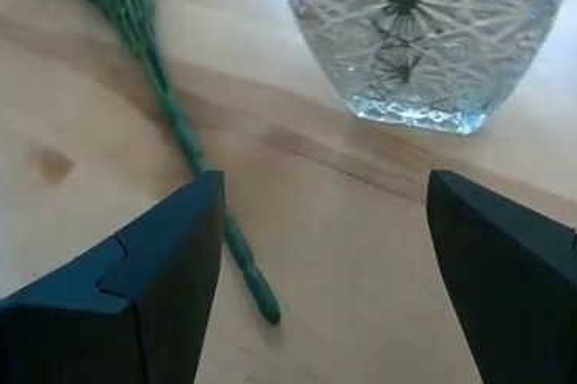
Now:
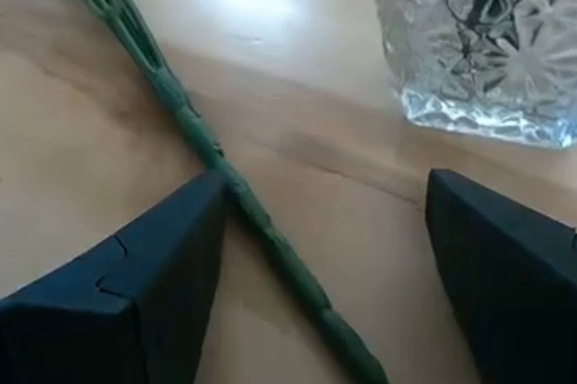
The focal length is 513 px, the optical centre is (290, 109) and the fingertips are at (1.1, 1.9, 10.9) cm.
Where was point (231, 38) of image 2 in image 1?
[238, 57]
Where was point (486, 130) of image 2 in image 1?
[410, 121]
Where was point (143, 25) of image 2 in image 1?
[159, 58]
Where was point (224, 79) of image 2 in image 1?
[229, 88]
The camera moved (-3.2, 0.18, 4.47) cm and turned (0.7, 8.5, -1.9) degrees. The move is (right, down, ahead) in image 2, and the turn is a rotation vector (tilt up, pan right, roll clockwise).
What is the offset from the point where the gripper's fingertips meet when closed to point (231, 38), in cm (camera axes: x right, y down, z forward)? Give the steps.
Match in image 1: (238, 57)
Lens distortion: small
Without the rotation = (238, 57) rotated by (-0.7, -8.5, 1.9) degrees = (161, 59)
Parallax in x = 161 − 231 = -70 px
Pixels from centre = 161 − 290 = -129 px
Depth = (focal length × move right − pixels from centre × move ahead) / parallax = (513 × (-3.2) − (-129) × 4.47) / (-70) = (-1641.6 − (-576.63)) / (-70) = -1064.97 / (-70) = 15.2 cm
Right of the camera = (x − centre x) × depth / focal length = (231 − 290) × 15.2 / 513 = -1.7 cm
Down from the camera = (y − centre y) × depth / focal length = (38 − 109) × 15.2 / 513 = -2.1 cm
From the fingertips = (right, down, depth) − fingertips = (-1.7, -2.1, 15.2) − (1.1, 1.9, 10.9) = (-2.8, -4.0, 4.3) cm
Is that point where the fingertips would close? no
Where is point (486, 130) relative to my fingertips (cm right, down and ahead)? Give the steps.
Match in image 1: (410, 121)
Lens distortion: small
Without the rotation = (410, 121) rotated by (-0.7, -8.5, 1.9) degrees = (331, 130)
Parallax in x = 331 − 486 = -155 px
Pixels from centre = 331 − 290 = 41 px
Depth = (focal length × move right − pixels from centre × move ahead) / parallax = (513 × (-3.2) − 41 × 4.47) / (-155) = (-1641.6 − 183.27) / (-155) = -1824.87 / (-155) = 11.8 cm
Right of the camera = (x − centre x) × depth / focal length = (486 − 290) × 11.8 / 513 = 4.5 cm
Down from the camera = (y − centre y) × depth / focal length = (130 − 109) × 11.8 / 513 = 0.5 cm
From the fingertips = (right, down, depth) − fingertips = (4.5, 0.5, 11.8) − (1.1, 1.9, 10.9) = (3.4, -1.4, 0.9) cm
Is that point where the fingertips would close? maybe
